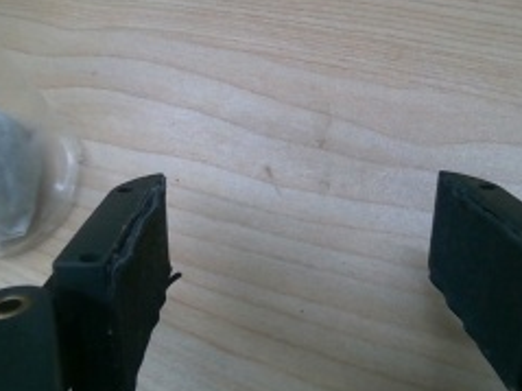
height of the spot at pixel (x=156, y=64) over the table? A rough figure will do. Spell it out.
Zero centimetres.
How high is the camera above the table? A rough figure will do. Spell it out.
Twelve centimetres.
